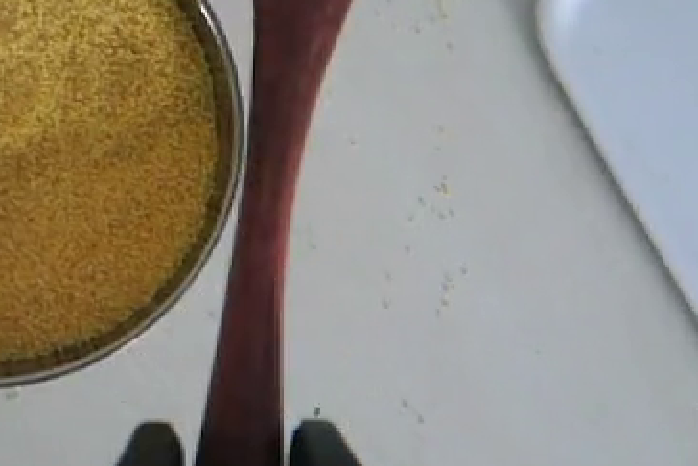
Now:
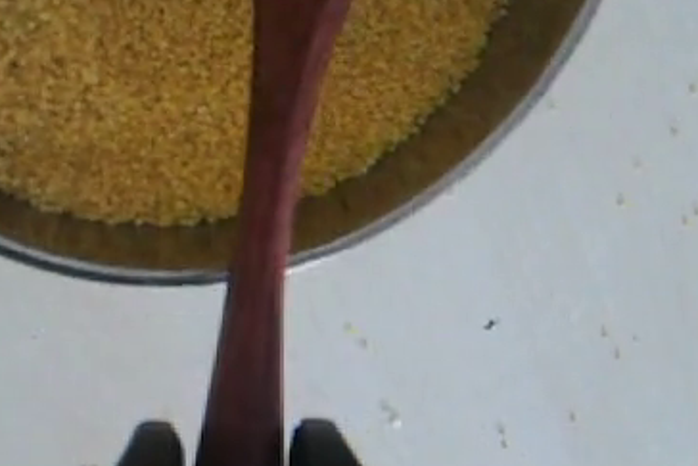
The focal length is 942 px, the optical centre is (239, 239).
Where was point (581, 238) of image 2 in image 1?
[365, 335]
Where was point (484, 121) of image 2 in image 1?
[199, 252]
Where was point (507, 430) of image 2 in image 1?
out of view
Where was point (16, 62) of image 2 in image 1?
out of view
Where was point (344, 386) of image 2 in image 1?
out of view
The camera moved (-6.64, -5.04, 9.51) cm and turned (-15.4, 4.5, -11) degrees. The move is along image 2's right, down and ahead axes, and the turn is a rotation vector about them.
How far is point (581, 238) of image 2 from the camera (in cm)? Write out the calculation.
Match in image 1: (365, 335)
Lens distortion: small
With the camera's turn undone = (365, 335) rotated by (15.4, -4.5, 11) degrees = (295, 97)
Shift in x = 295 - 581 = -286 px
Pixels from centre = 295 - 239 = 56 px
Depth = (focal length · move right - pixels from centre · move ahead) / shift = (942 · (-6.64) - 56 · 9.51) / (-286) = (-6254.88 - 532.56) / (-286) = -6787.44 / (-286) = 23.7 cm
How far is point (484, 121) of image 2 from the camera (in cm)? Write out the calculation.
Match in image 1: (199, 252)
Lens distortion: small
With the camera's turn undone = (199, 252) rotated by (15.4, -4.5, 11) degrees = (145, -22)
Shift in x = 145 - 484 = -339 px
Pixels from centre = 145 - 239 = -94 px
Depth = (focal length · move right - pixels from centre · move ahead) / shift = (942 · (-6.64) - (-94) · 9.51) / (-339) = (-6254.88 - (-893.94)) / (-339) = -5360.94 / (-339) = 15.8 cm
